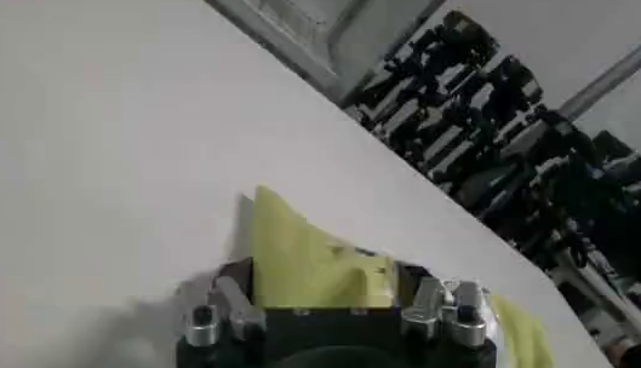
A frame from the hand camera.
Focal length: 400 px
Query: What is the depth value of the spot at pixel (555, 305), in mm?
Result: 716mm
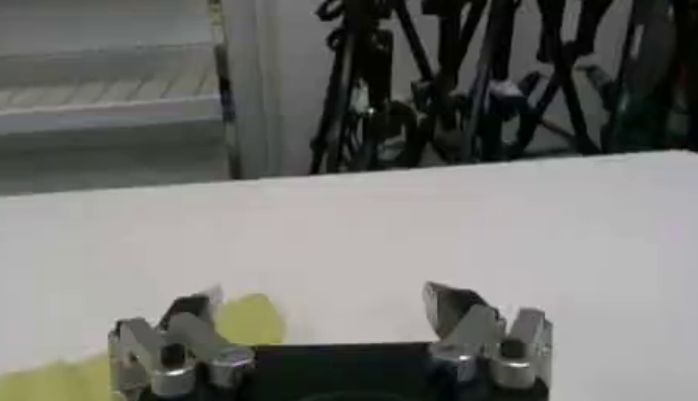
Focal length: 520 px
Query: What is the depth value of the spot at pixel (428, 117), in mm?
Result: 1023mm
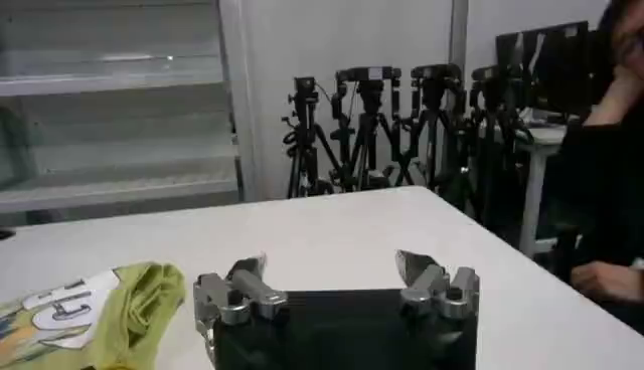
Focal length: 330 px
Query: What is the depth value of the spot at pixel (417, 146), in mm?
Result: 1509mm
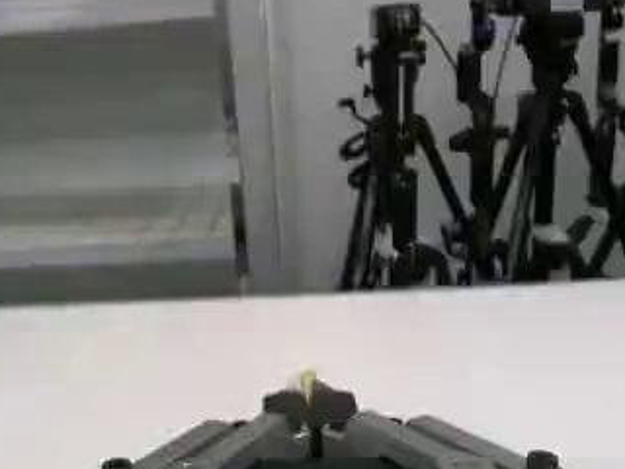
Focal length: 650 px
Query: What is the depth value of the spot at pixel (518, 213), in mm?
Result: 1124mm
